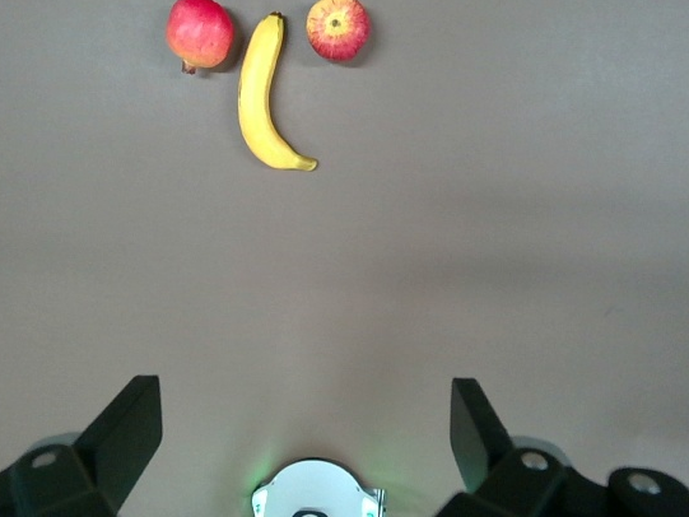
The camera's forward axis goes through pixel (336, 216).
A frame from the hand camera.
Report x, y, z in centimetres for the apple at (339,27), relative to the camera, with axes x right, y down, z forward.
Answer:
[0.3, -21.0, 54.5]
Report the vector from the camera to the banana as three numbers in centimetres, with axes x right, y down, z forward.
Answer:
[-8.2, -8.6, 60.8]
